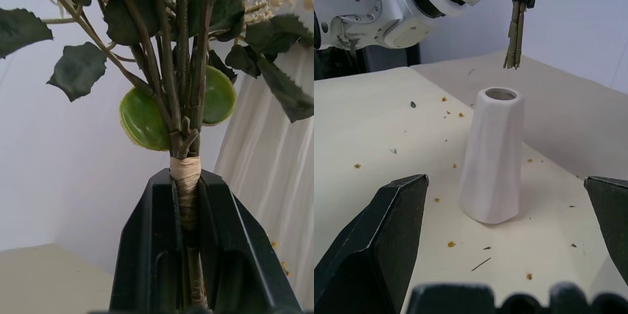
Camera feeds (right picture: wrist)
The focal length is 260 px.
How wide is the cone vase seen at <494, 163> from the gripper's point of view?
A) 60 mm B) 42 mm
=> A)
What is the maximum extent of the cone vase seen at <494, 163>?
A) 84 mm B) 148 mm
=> B)
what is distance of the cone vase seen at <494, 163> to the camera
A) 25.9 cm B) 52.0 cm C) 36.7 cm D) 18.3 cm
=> A)
